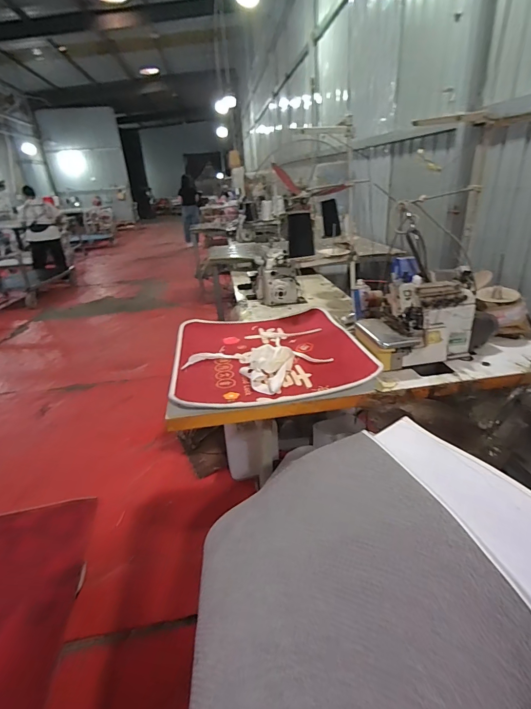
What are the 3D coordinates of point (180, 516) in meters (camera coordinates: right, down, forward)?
(-0.358, 0.682, 1.528)

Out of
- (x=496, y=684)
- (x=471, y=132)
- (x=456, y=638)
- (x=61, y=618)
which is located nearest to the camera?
(x=496, y=684)

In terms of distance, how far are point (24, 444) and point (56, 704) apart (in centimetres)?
145.0

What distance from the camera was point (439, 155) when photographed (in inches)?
71.05

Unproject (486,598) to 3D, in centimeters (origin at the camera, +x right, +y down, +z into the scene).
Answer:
(26.5, 29.2, 42.7)

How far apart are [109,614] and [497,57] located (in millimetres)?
2416

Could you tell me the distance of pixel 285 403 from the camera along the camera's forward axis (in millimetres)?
946

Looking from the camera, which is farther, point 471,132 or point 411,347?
point 471,132

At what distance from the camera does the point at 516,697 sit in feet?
1.170

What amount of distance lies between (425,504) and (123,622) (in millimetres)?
1127

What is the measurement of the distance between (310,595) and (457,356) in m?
0.882

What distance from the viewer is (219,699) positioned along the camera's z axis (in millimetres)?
420

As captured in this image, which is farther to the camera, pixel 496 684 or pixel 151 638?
pixel 151 638

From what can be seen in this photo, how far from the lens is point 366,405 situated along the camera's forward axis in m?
0.982

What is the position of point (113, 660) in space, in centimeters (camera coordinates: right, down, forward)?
(-45.6, 92.3, 108.7)

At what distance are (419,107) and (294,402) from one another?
192.6cm

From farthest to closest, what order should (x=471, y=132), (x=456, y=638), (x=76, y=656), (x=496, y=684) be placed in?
(x=471, y=132) → (x=76, y=656) → (x=456, y=638) → (x=496, y=684)

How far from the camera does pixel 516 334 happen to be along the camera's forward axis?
1.201 metres

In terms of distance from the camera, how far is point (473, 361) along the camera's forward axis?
1.102m

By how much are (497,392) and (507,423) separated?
118 millimetres

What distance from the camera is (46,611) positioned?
0.981m

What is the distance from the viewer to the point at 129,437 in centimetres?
222.3

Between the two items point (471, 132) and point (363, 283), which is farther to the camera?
point (471, 132)
